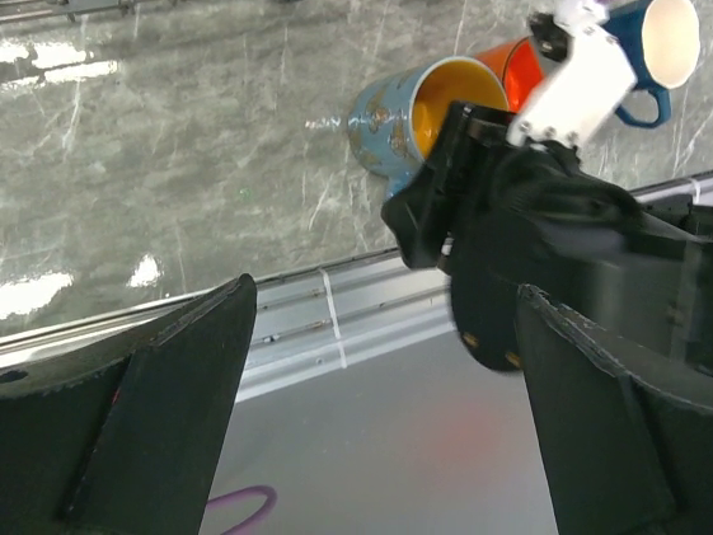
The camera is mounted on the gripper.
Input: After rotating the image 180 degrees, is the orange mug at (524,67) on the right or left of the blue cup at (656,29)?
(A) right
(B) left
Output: A
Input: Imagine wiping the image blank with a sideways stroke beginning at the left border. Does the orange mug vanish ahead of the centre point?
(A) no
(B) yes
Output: A
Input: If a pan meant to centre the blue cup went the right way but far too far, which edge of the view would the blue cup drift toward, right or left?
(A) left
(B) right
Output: A
